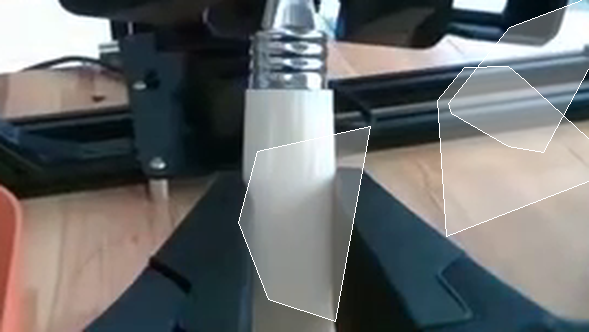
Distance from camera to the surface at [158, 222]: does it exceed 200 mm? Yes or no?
Yes.
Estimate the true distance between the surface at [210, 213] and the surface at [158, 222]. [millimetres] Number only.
364
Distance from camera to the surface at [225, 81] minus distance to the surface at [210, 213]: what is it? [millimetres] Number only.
366
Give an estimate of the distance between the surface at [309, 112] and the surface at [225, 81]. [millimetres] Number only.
357
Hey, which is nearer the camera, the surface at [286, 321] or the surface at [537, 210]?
surface at [286, 321]
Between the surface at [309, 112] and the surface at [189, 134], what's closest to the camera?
surface at [309, 112]
